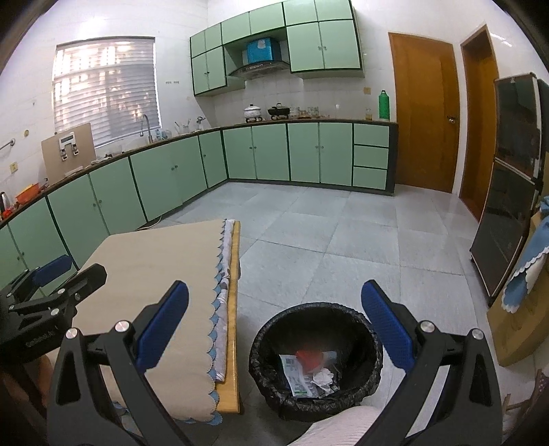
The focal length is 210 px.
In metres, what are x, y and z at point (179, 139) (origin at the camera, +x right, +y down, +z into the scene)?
(-1.033, -0.899, 1.938)

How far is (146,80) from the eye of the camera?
5.755ft

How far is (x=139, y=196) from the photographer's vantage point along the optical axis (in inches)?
65.32

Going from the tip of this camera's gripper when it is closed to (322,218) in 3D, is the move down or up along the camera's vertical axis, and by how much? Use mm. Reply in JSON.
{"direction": "up", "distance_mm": 88}

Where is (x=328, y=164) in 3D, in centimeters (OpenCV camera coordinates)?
(55.1, -64.1, 213.3)

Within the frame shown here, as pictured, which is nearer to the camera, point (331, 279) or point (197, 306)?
point (197, 306)

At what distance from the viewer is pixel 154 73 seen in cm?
180.8

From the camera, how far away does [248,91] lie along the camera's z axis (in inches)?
101.00

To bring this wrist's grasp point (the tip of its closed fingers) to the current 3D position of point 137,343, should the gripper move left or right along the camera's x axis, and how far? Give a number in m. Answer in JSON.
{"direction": "left", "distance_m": 0.059}

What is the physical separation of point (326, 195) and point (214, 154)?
4.851 feet

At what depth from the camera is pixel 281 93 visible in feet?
7.91

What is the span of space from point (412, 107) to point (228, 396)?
280.8 cm

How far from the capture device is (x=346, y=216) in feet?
5.48

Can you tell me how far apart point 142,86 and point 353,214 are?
9.085 feet

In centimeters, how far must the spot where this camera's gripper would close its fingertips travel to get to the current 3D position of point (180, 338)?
28.2

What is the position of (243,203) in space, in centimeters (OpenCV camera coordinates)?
(-33.0, -20.4, 208.5)

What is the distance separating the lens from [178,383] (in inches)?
8.70

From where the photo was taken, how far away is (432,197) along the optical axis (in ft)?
6.19

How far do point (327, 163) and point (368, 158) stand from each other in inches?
17.37

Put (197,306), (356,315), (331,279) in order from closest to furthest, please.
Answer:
1. (197,306)
2. (356,315)
3. (331,279)

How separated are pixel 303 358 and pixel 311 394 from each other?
13.3 cm

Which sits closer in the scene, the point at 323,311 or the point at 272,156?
the point at 323,311

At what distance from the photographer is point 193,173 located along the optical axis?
2.22 metres

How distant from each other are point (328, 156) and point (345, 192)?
421mm

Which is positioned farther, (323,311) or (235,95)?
(235,95)

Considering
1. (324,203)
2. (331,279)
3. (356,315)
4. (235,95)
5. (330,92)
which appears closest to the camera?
(356,315)

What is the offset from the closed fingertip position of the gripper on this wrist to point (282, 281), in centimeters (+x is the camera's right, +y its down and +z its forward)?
(3.2, 27.2, 97.9)
